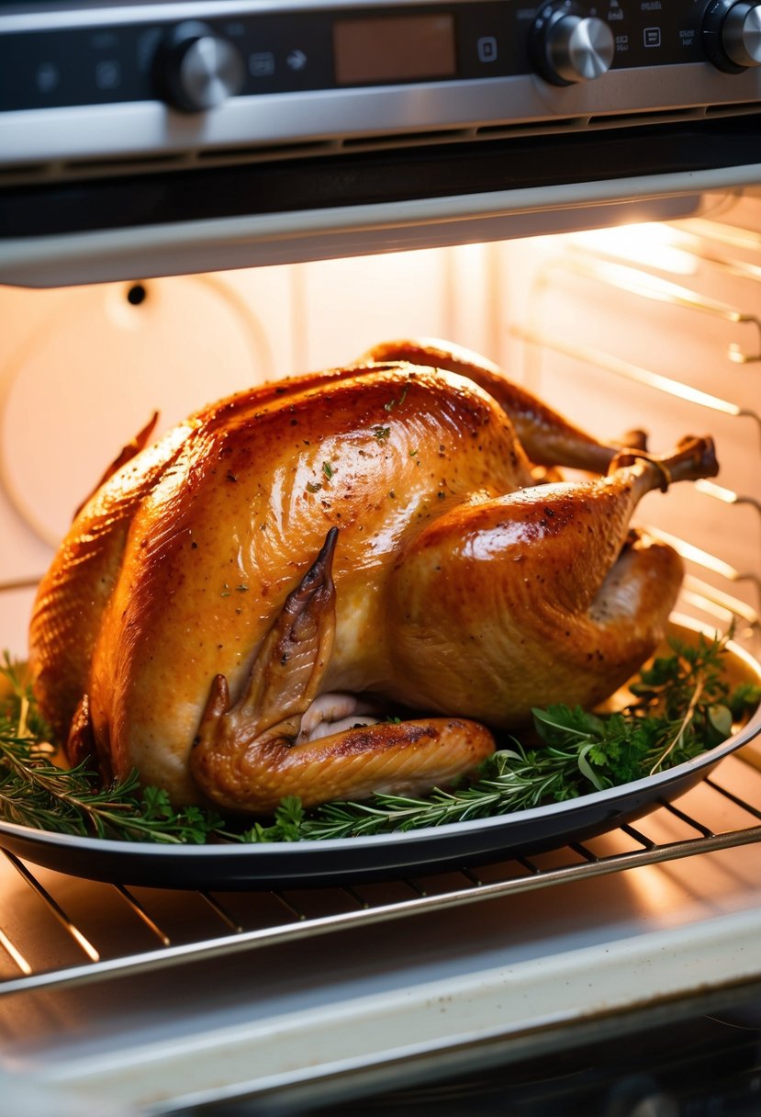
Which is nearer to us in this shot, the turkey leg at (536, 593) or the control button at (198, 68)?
the control button
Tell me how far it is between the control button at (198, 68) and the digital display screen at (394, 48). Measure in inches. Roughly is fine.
4 in
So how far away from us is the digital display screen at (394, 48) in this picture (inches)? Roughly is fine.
44 in
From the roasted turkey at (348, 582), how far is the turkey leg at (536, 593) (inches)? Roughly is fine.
4 in
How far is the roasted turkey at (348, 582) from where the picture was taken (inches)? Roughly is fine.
51 in
